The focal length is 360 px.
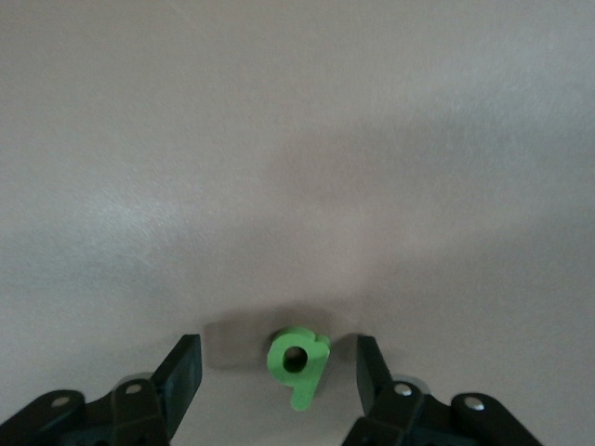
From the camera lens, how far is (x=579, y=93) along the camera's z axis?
0.14 m

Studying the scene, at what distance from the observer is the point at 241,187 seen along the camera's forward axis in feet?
0.49

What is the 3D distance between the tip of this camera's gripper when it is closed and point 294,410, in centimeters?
2.2

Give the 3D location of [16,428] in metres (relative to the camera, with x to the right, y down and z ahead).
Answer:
(-0.073, 0.052, 0.092)

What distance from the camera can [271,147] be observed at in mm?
147

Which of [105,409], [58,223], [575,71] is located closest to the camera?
[105,409]

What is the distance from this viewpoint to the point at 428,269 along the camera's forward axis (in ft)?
0.49

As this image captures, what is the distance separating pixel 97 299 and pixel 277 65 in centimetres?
12.9

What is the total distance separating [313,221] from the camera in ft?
0.49

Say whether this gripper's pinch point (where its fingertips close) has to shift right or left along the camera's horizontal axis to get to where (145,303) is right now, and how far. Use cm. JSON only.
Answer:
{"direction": "left", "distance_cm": 5.9}

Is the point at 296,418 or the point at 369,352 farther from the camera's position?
the point at 296,418

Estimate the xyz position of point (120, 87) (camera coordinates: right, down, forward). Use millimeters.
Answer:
(-75, -58, 149)

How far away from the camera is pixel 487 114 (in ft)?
0.46

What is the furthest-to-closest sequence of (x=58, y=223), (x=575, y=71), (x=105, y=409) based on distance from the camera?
(x=58, y=223)
(x=575, y=71)
(x=105, y=409)

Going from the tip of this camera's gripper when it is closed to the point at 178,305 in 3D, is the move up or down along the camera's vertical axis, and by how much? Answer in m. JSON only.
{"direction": "up", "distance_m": 0.028}

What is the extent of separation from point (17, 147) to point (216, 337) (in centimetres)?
12.0

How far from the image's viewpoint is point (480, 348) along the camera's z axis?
5.96 inches

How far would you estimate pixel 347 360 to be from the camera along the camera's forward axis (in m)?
0.16

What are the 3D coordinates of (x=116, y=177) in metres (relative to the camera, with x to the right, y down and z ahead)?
(-0.079, -0.021, 0.153)

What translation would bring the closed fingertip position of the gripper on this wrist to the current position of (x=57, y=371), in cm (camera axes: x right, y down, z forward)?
(-10.3, 0.5, 0.2)

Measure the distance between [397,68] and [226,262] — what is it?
105mm

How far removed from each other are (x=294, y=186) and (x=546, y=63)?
107 mm

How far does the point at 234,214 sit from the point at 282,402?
8.7cm

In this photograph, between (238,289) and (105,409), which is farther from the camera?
(238,289)

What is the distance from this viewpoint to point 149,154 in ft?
0.50

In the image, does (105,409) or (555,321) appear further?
(555,321)

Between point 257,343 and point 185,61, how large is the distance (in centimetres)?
12.2
